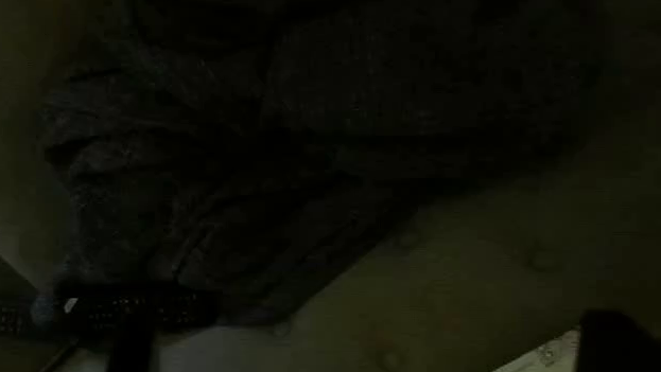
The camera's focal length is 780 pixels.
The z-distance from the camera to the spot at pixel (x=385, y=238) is 782 mm.
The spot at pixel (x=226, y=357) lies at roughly 795 mm from the camera.
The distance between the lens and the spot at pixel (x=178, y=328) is 837 mm.
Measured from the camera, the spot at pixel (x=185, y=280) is 787 mm away.
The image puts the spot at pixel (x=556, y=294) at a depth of 705 mm.
